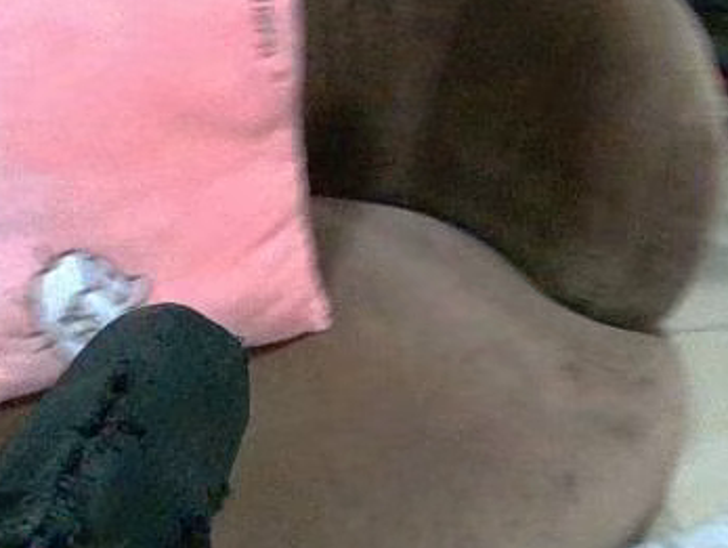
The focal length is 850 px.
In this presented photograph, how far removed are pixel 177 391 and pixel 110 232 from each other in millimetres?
531

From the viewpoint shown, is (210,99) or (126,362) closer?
(126,362)

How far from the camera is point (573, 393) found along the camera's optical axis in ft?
2.319

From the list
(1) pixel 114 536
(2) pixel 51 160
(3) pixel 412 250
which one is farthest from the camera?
(3) pixel 412 250

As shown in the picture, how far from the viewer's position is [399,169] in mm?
914

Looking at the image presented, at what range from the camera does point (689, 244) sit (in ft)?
2.399

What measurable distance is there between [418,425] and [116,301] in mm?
236

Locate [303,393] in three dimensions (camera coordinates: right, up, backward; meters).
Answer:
(-0.045, -0.092, -0.661)

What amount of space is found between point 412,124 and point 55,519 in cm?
84.5

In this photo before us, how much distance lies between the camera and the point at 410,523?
1.939ft

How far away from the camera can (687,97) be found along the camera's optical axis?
71.7cm

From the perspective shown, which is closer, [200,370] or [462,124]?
[200,370]

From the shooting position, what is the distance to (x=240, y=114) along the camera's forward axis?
616 millimetres

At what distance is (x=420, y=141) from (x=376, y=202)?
87 millimetres

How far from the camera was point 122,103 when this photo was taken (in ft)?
1.886

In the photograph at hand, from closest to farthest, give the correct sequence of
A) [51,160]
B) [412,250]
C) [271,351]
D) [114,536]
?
[114,536], [51,160], [271,351], [412,250]

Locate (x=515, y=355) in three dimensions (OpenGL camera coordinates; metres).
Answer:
(0.132, -0.071, -0.732)

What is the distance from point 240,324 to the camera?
653 millimetres

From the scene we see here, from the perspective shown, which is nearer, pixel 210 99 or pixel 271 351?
pixel 210 99

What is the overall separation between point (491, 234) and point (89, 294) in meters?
0.426

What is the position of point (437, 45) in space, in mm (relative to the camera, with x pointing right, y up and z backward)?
(75, 230, -853)

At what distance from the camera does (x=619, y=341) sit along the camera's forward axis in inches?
30.96

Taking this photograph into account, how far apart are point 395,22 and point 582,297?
0.332m
